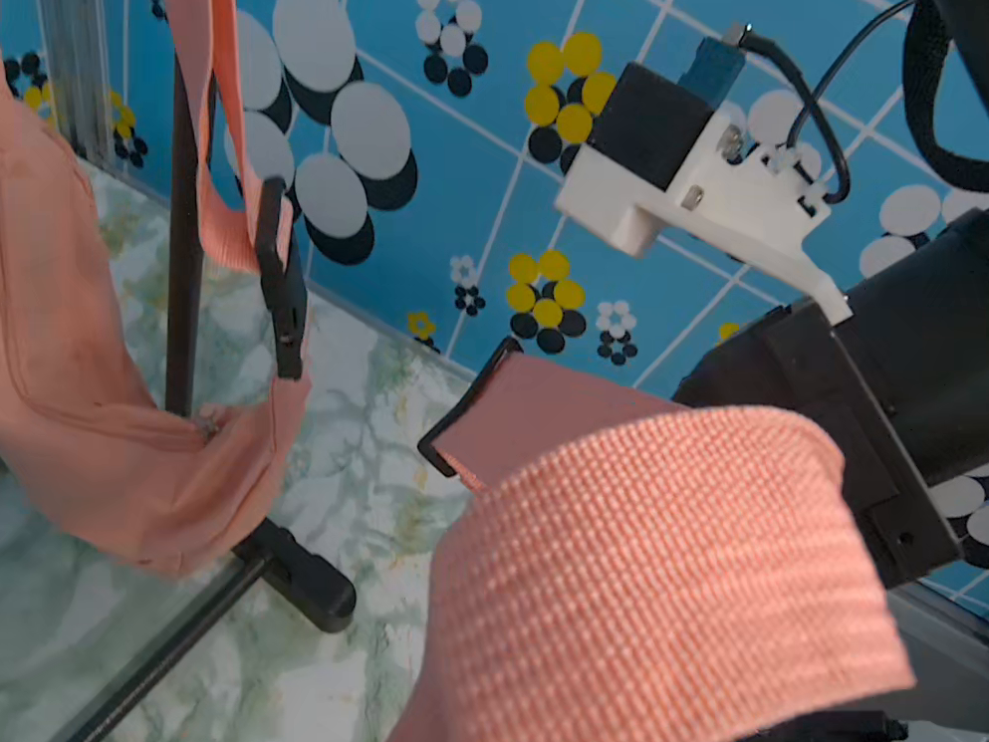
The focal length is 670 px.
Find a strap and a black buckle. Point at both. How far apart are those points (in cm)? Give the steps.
Strap: pixel (196, 3), depth: about 19.0 cm
Black buckle: pixel (283, 277), depth: about 26.3 cm
Difference in the image plane: about 5.8 cm
Depth difference = 26.3 - 19.0 = 7.3 cm
Straight-line distance = sqrt(difference in the image plane^2 + depth difference^2) = sqrt(5.8^2 + 7.3^2) = 9.3 cm
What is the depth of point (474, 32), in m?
0.515
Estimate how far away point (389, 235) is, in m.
0.658
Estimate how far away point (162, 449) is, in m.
0.346
